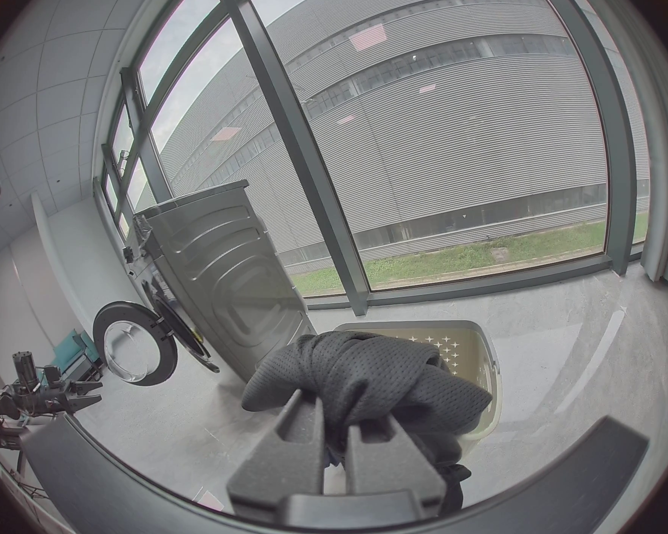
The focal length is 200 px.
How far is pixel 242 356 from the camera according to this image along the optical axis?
538 mm

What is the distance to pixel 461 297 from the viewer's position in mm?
880

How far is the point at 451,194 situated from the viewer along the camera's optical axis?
0.768 m

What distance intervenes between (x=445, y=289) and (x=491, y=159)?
0.644m

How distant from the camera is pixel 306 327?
0.816 m

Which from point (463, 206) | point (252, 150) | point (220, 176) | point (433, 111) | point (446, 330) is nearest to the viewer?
point (446, 330)

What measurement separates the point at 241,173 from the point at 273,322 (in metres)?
0.941

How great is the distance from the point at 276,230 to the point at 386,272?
2.369 feet

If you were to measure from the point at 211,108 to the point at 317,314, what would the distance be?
1.510 meters

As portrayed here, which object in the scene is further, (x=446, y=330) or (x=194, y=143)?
(x=194, y=143)

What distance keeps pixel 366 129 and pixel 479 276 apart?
2.951ft

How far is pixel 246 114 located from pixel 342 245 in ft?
2.991

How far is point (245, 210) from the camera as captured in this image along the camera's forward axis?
62.8cm

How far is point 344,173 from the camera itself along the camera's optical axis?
0.895m

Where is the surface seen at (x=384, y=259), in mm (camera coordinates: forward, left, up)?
(1048, -274, 42)

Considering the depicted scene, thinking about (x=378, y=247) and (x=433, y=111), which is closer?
(x=433, y=111)

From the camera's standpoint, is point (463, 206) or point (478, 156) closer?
point (478, 156)

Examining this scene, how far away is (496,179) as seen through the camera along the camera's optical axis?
656 mm

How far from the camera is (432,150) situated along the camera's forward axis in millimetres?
707

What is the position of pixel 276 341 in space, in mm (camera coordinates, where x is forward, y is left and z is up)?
(666, 204, -269)

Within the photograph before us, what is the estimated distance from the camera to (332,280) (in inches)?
48.61

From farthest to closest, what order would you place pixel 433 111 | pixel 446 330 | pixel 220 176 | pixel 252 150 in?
pixel 220 176 > pixel 252 150 > pixel 433 111 > pixel 446 330

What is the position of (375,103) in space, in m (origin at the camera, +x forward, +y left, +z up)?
(0.683, -0.182, 0.703)
